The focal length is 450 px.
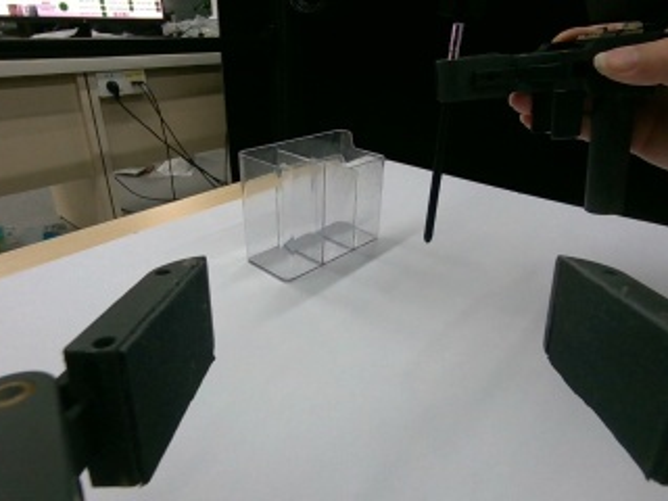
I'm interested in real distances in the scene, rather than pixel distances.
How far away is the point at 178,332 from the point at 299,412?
7.77 inches

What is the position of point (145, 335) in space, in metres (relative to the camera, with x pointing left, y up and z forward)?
(0.029, -0.013, 0.071)

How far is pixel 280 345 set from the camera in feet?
1.04

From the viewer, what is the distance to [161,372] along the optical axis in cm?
7.6

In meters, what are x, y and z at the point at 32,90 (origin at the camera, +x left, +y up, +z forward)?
(0.886, 0.470, 1.342)

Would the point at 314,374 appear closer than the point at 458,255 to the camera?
Yes

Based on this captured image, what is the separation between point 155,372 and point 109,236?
1.571ft

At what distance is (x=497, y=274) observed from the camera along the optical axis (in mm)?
415

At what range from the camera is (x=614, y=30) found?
26.9 centimetres

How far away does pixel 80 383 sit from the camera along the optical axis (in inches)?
2.59

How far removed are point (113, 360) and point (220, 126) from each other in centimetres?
184.6

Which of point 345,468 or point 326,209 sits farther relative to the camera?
point 326,209

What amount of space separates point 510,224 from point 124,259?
410mm

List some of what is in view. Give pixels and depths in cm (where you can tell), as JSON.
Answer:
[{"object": "box", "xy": [314, 203], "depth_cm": 37.5}, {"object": "wand", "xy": [439, 170]}]

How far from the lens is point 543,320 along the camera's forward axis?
0.35 m

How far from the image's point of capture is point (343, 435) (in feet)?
0.82

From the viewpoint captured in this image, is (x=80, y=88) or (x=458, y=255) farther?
(x=80, y=88)

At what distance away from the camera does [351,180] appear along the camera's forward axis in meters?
0.40
